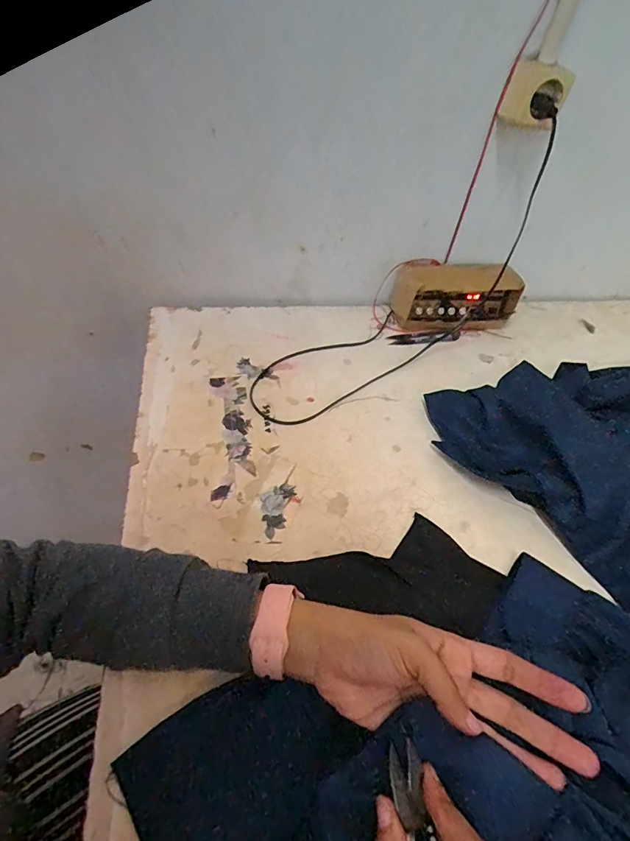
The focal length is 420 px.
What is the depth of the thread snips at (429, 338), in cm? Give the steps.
Endpoints: (388, 340), (460, 336)
Physical size ≈ 10.9 cm
Size in the image = √((460 - 388)² + (340 - 336)²) = 72 px
Distance = focal length · physical size / size in the image = 420 · 10.9 / 72 = 63.6 cm
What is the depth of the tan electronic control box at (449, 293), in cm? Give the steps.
Endpoints: (389, 297), (521, 297)
Physical size ≈ 20.8 cm
Size in the image = 521 - 389 = 132 px
Distance = focal length · physical size / size in the image = 420 · 20.8 / 132 = 66.2 cm
